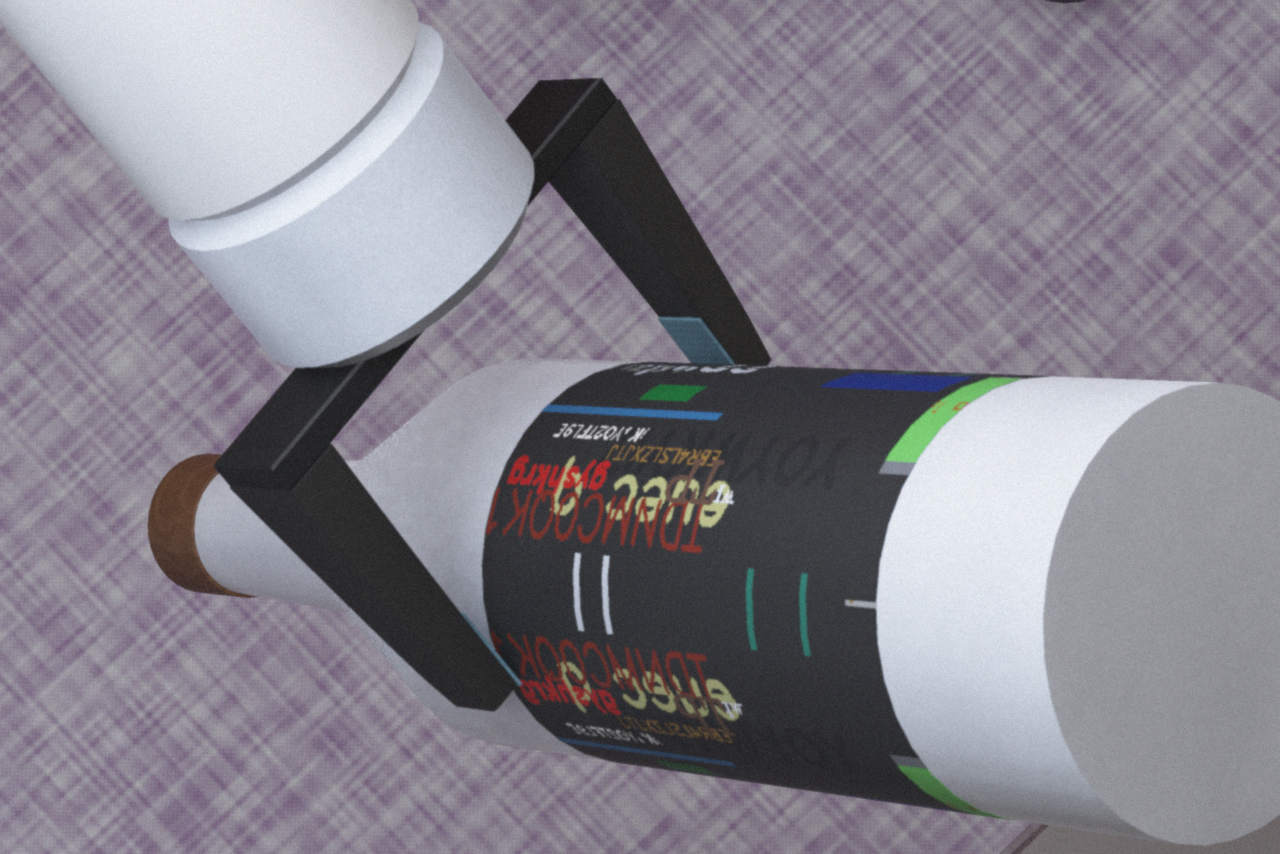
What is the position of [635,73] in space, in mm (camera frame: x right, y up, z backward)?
(-1, 92, -1206)

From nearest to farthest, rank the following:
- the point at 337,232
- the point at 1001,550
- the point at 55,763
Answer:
the point at 1001,550 < the point at 337,232 < the point at 55,763

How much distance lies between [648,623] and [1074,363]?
38.6 cm

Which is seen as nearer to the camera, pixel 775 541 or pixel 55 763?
pixel 775 541

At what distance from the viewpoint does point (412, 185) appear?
808 mm

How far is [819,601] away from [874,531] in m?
0.017

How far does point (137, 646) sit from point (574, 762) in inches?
4.52

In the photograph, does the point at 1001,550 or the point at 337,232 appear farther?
the point at 337,232

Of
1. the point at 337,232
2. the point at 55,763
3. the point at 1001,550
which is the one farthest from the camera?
the point at 55,763

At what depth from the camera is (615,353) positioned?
1.190 meters

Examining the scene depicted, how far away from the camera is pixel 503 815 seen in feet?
3.824

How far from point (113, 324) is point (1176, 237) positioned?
27.4 cm

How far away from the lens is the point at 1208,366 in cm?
118.5

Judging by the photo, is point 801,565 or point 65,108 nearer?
point 801,565

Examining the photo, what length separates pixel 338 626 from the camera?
1.177 m

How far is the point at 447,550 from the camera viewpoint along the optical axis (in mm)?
865

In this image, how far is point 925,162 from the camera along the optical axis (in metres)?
1.199

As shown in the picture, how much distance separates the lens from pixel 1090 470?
2.443ft

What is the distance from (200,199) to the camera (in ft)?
2.646

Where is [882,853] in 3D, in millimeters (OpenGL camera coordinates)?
(61, -106, -1161)

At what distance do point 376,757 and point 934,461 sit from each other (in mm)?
421

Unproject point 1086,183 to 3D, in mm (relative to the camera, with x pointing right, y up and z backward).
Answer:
(115, 63, -1196)

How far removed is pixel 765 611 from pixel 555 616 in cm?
6.0
